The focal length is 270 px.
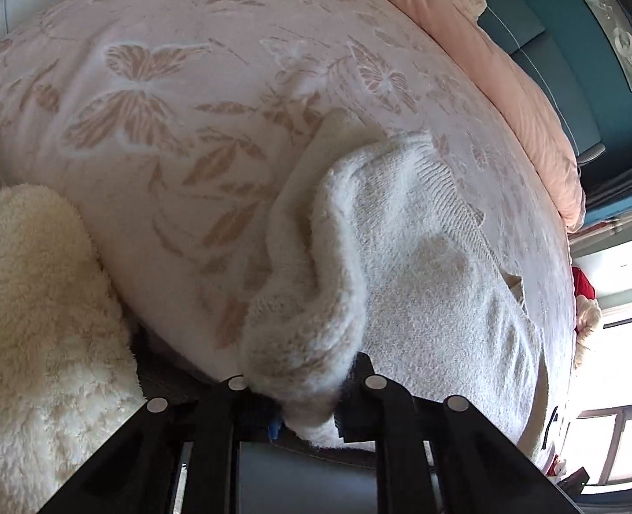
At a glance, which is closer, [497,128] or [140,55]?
[140,55]

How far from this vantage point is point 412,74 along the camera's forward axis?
1.203 feet

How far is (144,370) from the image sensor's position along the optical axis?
0.438 ft

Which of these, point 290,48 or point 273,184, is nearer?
point 273,184

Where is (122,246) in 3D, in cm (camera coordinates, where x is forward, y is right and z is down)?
(11.7, -10.2, -0.6)

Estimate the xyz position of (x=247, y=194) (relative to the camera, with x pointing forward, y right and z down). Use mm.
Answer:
(156, -41, -38)

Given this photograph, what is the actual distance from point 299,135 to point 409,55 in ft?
1.39

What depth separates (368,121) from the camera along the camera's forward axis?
243 mm

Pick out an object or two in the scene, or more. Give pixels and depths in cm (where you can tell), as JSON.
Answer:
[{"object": "cream fleece sleeve", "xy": [29, 310]}, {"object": "white sweater", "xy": [430, 256], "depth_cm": 21.9}, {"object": "peach duvet", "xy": [523, 89]}]

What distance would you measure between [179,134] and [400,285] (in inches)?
7.15

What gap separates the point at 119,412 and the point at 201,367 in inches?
2.33

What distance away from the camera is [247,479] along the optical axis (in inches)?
5.47

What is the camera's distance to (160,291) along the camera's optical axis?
0.13 m

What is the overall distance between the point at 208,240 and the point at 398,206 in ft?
0.47

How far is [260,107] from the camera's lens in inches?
6.93

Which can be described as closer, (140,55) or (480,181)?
(140,55)

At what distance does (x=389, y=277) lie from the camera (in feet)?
0.62

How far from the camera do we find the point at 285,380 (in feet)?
0.26
